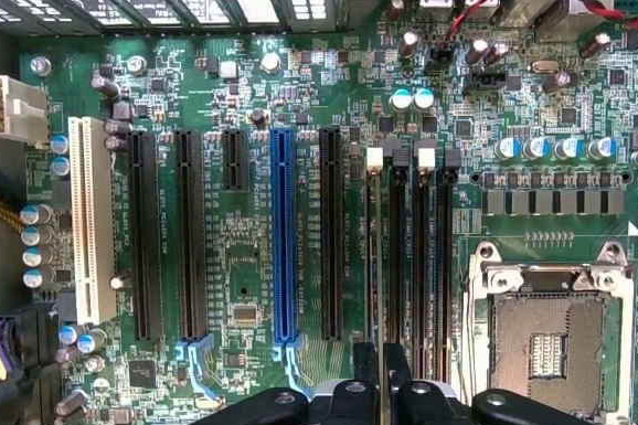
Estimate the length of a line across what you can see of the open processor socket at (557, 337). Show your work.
True span: about 7.8 cm
Endpoints: (461, 339), (632, 337)
Apparent span = sqrt((632 - 461)^2 + (339 - 337)^2) = 171 px
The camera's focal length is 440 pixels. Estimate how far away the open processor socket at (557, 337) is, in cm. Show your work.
Distance from the camera = focal length * true span / apparent span = 440 * 7.8 / 171 = 20.1 cm
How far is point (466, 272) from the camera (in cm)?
19.2
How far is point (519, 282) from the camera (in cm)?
18.9
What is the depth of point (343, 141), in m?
0.190
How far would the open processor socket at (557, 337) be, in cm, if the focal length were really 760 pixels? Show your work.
Distance from the camera = focal length * true span / apparent span = 760 * 7.8 / 171 = 34.7 cm
